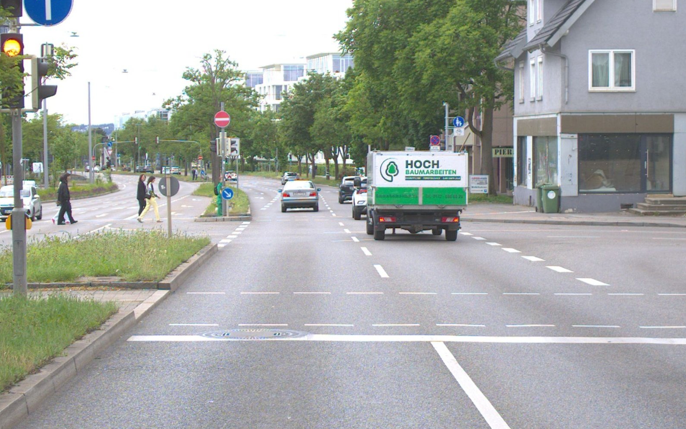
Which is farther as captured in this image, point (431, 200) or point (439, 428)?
point (431, 200)

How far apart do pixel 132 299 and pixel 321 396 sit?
779cm

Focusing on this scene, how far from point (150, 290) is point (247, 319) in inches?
140

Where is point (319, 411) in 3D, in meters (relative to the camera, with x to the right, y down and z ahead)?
(-0.16, 1.31, 9.92)

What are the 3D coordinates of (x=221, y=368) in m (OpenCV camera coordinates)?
(-1.00, 1.26, 12.13)

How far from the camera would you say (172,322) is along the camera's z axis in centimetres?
1571

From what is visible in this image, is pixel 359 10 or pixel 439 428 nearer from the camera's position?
pixel 439 428

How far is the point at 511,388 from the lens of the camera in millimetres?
11110

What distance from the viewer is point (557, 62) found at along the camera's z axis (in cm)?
5662

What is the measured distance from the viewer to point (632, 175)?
53539mm

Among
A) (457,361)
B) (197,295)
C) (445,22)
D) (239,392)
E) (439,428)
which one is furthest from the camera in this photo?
(445,22)

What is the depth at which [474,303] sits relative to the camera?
18360 millimetres

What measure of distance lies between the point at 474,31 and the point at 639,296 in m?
48.5

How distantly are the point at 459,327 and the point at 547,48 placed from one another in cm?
4139

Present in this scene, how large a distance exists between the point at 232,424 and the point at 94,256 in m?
12.4

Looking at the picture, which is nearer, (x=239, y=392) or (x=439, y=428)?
(x=439, y=428)

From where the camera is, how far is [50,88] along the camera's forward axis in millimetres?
12985

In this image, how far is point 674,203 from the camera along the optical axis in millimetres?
51847

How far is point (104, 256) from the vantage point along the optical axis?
21.3 metres

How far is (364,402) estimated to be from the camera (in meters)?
10.4

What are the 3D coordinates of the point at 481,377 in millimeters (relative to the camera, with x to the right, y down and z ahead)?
(1104, 1285, 11773)

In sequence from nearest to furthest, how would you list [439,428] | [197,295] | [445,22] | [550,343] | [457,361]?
[439,428] < [457,361] < [550,343] < [197,295] < [445,22]

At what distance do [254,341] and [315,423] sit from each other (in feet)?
14.9
